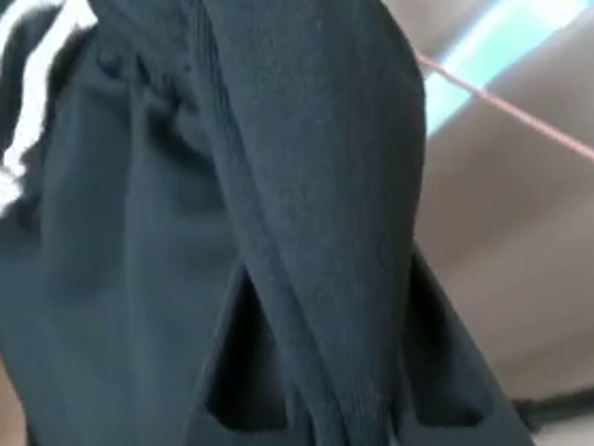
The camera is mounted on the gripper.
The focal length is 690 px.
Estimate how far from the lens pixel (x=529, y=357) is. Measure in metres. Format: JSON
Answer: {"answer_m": 0.789}
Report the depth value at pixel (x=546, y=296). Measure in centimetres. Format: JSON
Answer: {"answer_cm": 73.7}
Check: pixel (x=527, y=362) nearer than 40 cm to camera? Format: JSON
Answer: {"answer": false}
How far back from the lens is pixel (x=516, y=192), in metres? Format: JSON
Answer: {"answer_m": 0.813}
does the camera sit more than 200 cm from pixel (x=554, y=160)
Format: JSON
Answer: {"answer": false}
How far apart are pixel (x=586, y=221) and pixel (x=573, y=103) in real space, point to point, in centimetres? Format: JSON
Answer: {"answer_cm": 12.6}
